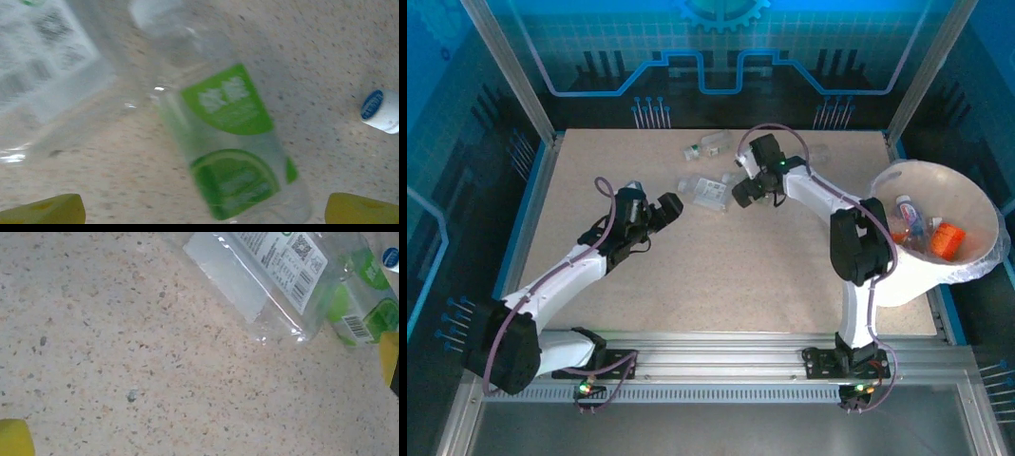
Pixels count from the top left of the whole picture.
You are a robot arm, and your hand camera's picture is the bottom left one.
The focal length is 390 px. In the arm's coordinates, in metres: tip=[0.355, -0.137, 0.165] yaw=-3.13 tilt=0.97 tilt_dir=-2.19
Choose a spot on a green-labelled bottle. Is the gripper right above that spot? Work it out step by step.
Green-labelled bottle: pixel (359, 299)
Spot straight below the gripper: (36, 417)
Offset right in the picture ≈ 0.242 m
Offset up in the picture ≈ 0.098 m
Picture right, in the arm's axes = (cos(yaw), sin(yaw)) = (cos(-3.13), sin(-3.13)) = (-1.000, -0.012)
Picture up, in the arm's axes = (-sin(yaw), cos(yaw)) = (0.012, -1.000)
Move = offset right × picture right + offset up × picture up = 0.242 × (-1.000, -0.012) + 0.098 × (0.012, -1.000) = (-0.241, -0.101) m
New position = tip + move = (0.355, -0.137) + (-0.241, -0.101) = (0.114, -0.238) m
Distance to move = √((-0.241)² + (-0.101)²) = 0.261 m
Lined up (within 0.02 m)? 0.261 ≥ 0.02, so no
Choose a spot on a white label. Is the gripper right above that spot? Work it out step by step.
White label: pixel (273, 246)
Spot straight below the gripper: (36, 417)
Offset right in the picture ≈ 0.131 m
Offset up in the picture ≈ 0.116 m
Picture right, in the arm's axes = (cos(yaw), sin(yaw)) = (cos(-3.13), sin(-3.13)) = (-1.000, -0.012)
Picture up, in the arm's axes = (-sin(yaw), cos(yaw)) = (0.012, -1.000)
Move = offset right × picture right + offset up × picture up = 0.131 × (-1.000, -0.012) + 0.116 × (0.012, -1.000) = (-0.130, -0.118) m
New position = tip + move = (0.355, -0.137) + (-0.130, -0.118) = (0.225, -0.255) m
Distance to move = √((-0.130)² + (-0.118)²) = 0.176 m
Lined up (within 0.02 m)? 0.176 ≥ 0.02, so no
